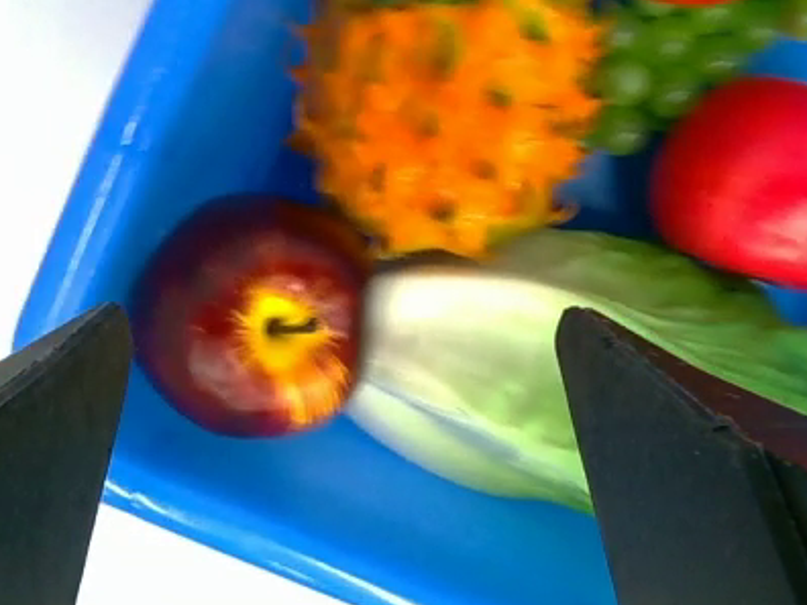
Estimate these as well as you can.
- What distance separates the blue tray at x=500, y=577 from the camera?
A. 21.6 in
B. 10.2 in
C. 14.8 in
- B.
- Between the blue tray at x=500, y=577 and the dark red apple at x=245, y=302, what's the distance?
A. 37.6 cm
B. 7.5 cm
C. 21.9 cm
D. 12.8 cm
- D.
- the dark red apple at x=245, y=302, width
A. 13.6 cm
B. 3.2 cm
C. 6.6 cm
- C.
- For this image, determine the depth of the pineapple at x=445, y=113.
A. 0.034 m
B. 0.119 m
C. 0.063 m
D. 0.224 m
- D.
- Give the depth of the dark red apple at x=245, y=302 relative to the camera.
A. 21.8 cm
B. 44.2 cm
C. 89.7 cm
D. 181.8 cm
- A.
